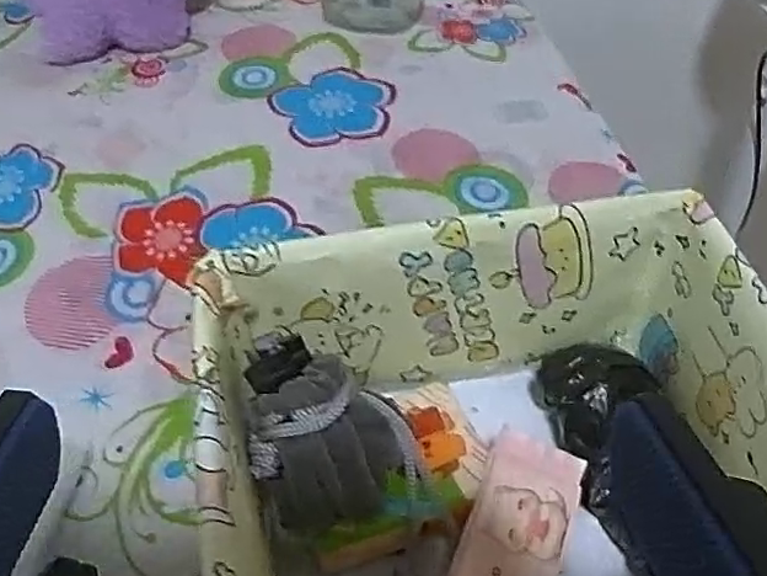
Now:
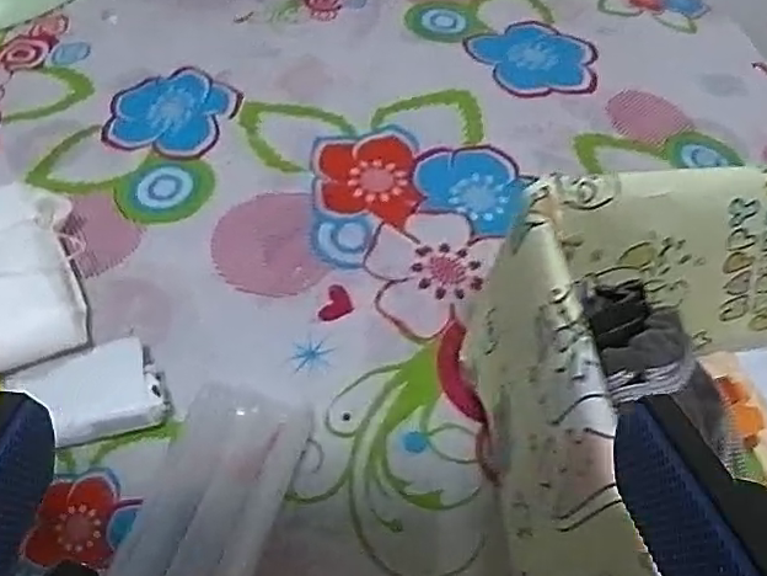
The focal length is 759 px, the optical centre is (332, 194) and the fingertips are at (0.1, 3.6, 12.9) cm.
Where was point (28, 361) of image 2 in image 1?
out of view
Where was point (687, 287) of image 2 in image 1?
[381, 331]
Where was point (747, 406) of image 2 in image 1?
[450, 434]
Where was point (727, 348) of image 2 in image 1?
[443, 380]
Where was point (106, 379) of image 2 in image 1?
out of view
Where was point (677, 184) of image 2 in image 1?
[341, 245]
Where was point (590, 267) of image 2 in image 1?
[276, 322]
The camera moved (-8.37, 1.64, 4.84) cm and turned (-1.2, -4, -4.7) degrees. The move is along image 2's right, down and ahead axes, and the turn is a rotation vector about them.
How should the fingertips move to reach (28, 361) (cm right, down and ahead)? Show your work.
In image 1: out of view, so can't triangulate
Depth ≈ 27.2 cm
Right of the camera ≈ -11.7 cm
Down from the camera ≈ 6.4 cm
From the fingertips = (right, down, depth) - fingertips = (-11.7, 6.4, 27.2) - (0.1, 3.6, 12.9) = (-11.8, 2.8, 14.3) cm
Would the fingertips close on that exact spot? no
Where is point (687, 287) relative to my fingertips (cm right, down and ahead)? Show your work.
In image 1: (381, 331)
Lens distortion: too large to triangulate
Depth ≈ 23.1 cm
Right of the camera ≈ 11.8 cm
Down from the camera ≈ 3.1 cm
From the fingertips = (right, down, depth) - fingertips = (11.8, 3.1, 23.1) - (0.1, 3.6, 12.9) = (11.7, -0.5, 10.2) cm
Would the fingertips close on that exact spot? no
